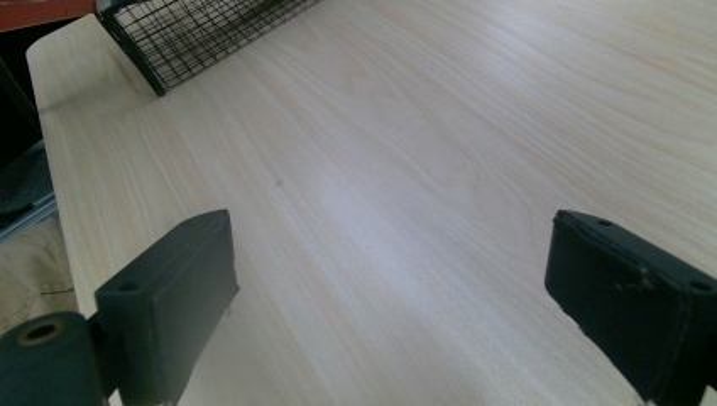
Query: For this image, determine the depth of the table at x=472, y=127. (Unit: m) Round it. Digits only.
Result: 0.25
Query: What depth does the camera see point x=476, y=159 at? (Unit: m) Round it. Digits only.
Result: 0.23
Query: From the camera, how far is point x=51, y=244? (Unit: m) Round it. Digits only.
Result: 0.33
Query: What distance separates point x=498, y=273 from the camera? (Unit: m) Round it. Digits only.
Result: 0.19
Query: What depth does the camera see point x=548, y=49 at? (Unit: m) Round it. Digits only.
Result: 0.27
Query: Tell me the distance from the viewpoint to point x=83, y=95. (Unit: m) Round it. Digits only.
Result: 0.35
Query: Camera distance of point x=641, y=339? (Unit: m) Round it. Digits only.
Result: 0.07
